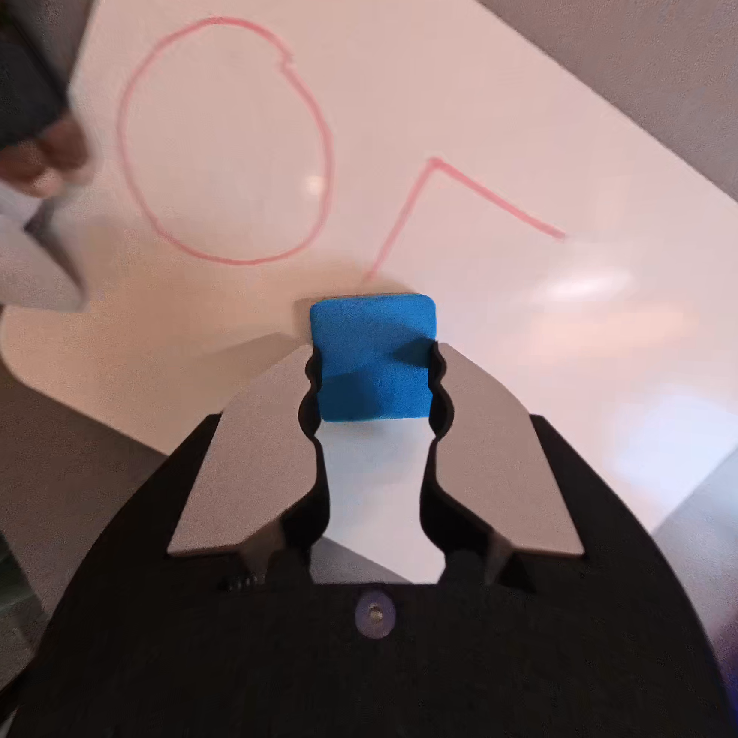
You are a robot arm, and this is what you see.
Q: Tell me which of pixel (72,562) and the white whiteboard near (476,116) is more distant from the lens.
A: Pixel (72,562), I'd say.
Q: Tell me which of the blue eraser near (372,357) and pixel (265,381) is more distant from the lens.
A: The blue eraser near (372,357), I'd say.
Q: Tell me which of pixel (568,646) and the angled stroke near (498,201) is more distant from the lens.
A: The angled stroke near (498,201), I'd say.
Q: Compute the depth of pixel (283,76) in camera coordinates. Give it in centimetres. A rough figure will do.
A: That's 13 cm.
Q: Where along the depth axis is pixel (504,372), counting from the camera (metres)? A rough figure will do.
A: That's 0.16 m.
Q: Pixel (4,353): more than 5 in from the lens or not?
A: yes
